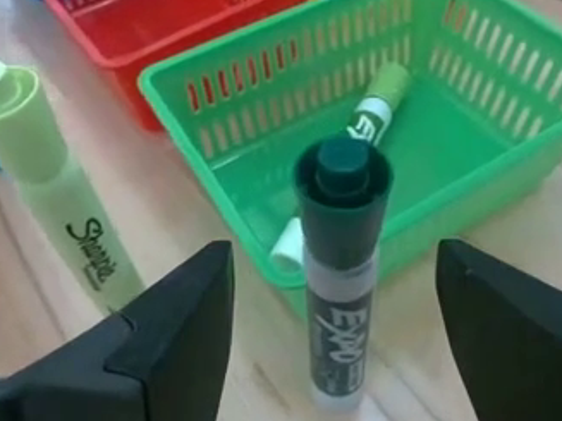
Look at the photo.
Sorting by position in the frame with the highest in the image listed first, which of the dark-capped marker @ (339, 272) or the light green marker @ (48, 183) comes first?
the light green marker
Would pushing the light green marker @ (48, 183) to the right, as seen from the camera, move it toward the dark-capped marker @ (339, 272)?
yes
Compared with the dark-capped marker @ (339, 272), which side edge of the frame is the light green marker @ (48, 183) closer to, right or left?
left
